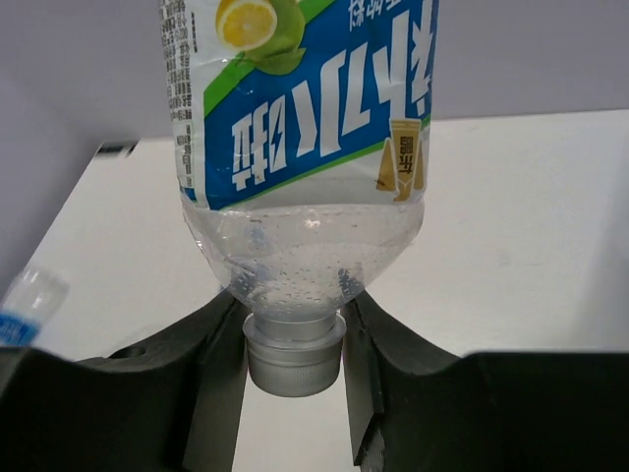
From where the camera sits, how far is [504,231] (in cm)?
45.9

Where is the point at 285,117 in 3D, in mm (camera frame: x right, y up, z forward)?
(-6, 27, 83)

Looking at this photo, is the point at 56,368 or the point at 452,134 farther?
the point at 452,134

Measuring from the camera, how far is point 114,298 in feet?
1.99

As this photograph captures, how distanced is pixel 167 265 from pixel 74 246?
23.8 cm

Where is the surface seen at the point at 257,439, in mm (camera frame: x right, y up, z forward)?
(-65, -221, 428)

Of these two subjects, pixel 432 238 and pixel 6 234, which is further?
pixel 6 234

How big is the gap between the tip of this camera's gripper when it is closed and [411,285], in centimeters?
33.8

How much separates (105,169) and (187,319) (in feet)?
2.71

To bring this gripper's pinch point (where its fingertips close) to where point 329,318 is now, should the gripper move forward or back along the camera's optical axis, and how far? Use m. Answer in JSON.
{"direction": "back", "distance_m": 0.039}

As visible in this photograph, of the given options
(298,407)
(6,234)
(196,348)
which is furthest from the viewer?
(6,234)

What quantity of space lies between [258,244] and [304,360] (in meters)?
0.04

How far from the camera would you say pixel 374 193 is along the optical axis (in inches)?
3.55

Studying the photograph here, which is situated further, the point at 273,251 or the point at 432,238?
the point at 432,238

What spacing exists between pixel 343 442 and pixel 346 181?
384mm

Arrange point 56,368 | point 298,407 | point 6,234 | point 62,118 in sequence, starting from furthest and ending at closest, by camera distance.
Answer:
point 62,118 → point 6,234 → point 298,407 → point 56,368

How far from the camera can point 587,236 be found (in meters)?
0.42

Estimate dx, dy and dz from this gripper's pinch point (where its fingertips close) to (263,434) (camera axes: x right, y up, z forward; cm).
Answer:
(-5.1, -19.9, 27.9)

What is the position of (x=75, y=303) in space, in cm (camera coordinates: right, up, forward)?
(-39.5, -10.1, 62.9)

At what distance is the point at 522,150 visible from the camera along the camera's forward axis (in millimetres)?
506

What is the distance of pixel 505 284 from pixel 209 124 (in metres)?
0.42

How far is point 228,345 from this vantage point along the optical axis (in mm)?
100

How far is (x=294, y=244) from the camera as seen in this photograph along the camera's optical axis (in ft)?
0.30

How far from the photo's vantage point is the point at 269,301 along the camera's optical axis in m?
0.10

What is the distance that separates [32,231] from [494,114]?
2.859ft

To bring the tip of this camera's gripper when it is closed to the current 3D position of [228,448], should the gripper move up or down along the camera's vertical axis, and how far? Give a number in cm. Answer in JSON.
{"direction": "down", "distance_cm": 3.9}

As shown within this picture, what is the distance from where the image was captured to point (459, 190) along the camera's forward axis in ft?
1.66
